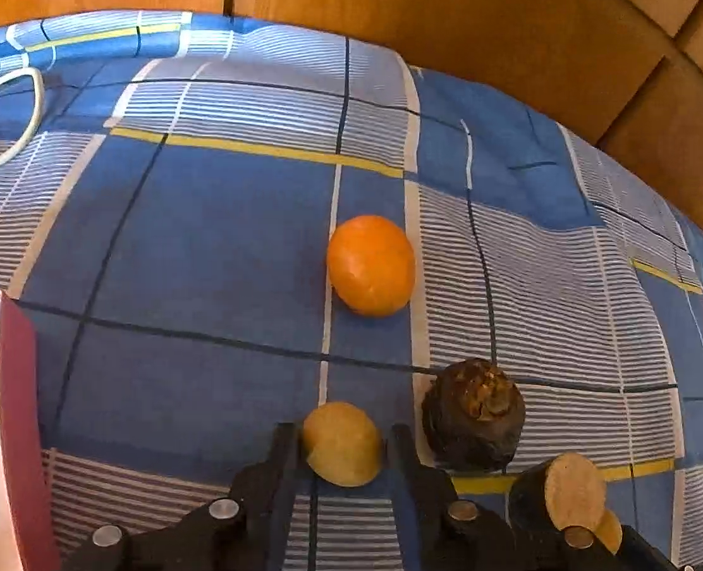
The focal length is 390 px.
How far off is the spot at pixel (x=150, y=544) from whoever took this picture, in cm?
5.9 cm

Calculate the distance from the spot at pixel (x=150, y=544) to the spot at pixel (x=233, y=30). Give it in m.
0.333 m

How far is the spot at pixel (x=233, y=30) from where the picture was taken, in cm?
25.7 cm

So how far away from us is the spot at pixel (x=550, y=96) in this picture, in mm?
314 mm

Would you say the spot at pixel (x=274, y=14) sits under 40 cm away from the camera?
Yes

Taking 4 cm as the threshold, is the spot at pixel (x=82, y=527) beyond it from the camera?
Yes

